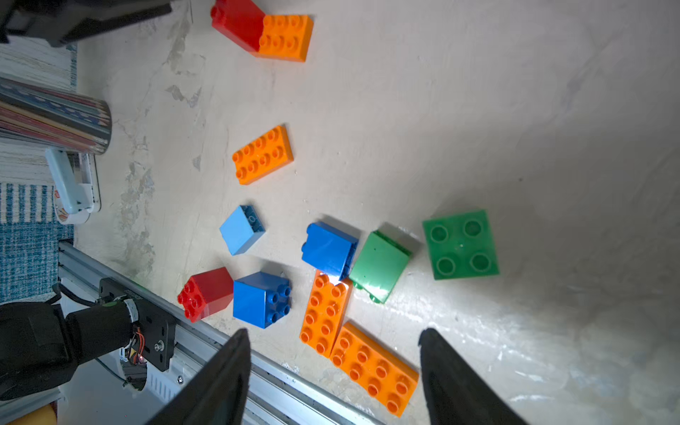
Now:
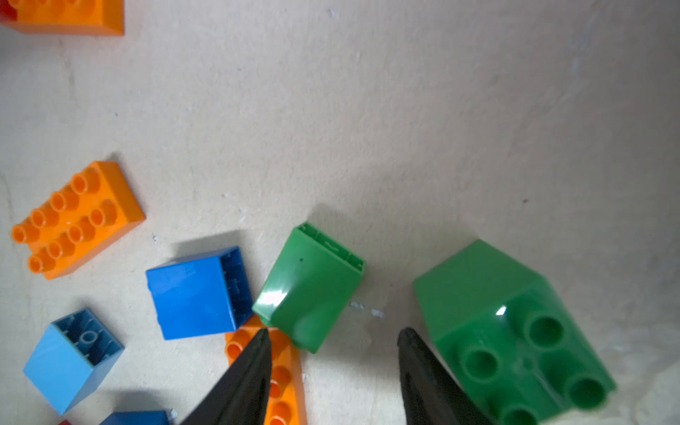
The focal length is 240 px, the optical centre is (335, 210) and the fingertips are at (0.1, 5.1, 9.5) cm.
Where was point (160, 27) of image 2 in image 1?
[324, 59]
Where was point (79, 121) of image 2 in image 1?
[272, 104]
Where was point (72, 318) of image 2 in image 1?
[246, 207]
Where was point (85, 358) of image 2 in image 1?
[251, 226]
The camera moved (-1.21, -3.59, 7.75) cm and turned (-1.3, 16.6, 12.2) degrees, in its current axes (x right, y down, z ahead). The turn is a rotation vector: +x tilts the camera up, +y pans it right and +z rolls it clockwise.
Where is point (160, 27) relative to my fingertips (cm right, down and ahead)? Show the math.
Match in image 1: (324, 59)
Lens distortion: small
With the camera's turn undone = (324, 59) rotated by (1.3, -16.6, -12.2) degrees = (215, 53)
Parallax in x = 215 - 160 = 55 px
Pixels from centre = 215 - 335 = -120 px
Depth = (focal length × move right - pixels from centre × move ahead) / parallax = (240 × (-1.21) - (-120) × 7.75) / 55 = (-290.4 - (-930)) / 55 = 639.6 / 55 = 11.6 cm
Right of the camera ≈ -8.5 cm
Down from the camera ≈ -8.3 cm
Offset = (right, down, depth) - fingertips = (-8.5, -8.3, 11.6) - (0.1, 5.1, 9.5) = (-8.6, -13.4, 2.1) cm
Between the fingers? no
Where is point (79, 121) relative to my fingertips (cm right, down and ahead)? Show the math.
Match in image 1: (272, 104)
Lens distortion: small
With the camera's turn undone = (272, 104) rotated by (1.3, -16.6, -12.2) degrees = (162, 107)
Parallax in x = 162 - 79 = 83 px
Pixels from centre = 162 - 335 = -173 px
Depth = (focal length × move right - pixels from centre × move ahead) / parallax = (240 × (-1.21) - (-173) × 7.75) / 83 = (-290.4 - (-1340.75)) / 83 = 1050.35 / 83 = 12.7 cm
Right of the camera ≈ -13.6 cm
Down from the camera ≈ -4.4 cm
Offset = (right, down, depth) - fingertips = (-13.6, -4.4, 12.7) - (0.1, 5.1, 9.5) = (-13.7, -9.5, 3.2) cm
Between the fingers? no
